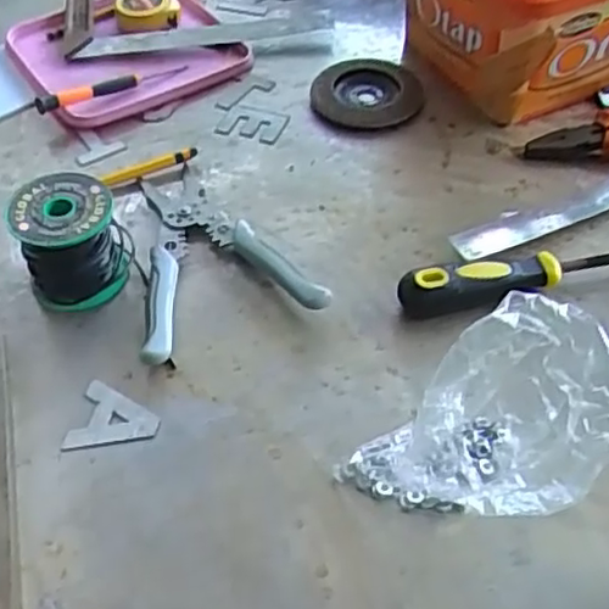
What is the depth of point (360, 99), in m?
0.693
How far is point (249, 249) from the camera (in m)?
0.564
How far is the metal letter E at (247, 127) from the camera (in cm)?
68.7
